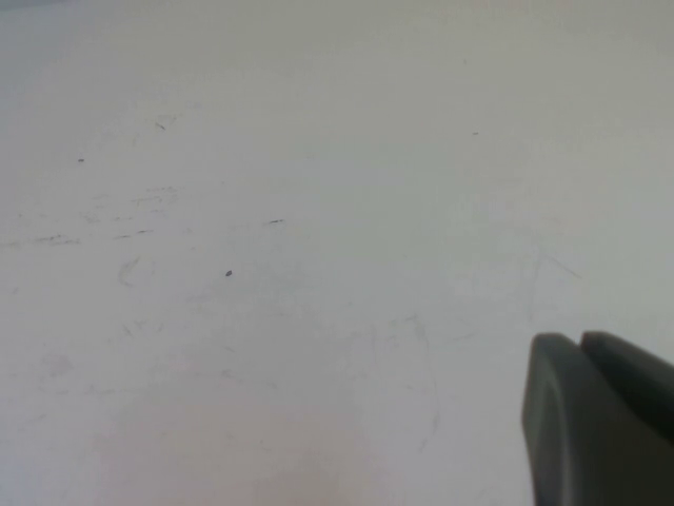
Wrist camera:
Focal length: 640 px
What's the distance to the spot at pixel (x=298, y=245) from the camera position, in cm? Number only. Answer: 23.4
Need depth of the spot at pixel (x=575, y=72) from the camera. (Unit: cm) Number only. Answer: 29.8
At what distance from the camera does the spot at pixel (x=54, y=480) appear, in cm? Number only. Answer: 18.3
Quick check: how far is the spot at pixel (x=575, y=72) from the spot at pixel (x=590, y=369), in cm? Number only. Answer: 23.7
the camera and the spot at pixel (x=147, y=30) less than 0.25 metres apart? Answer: No.
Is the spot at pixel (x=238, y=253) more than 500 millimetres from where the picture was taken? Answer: No.
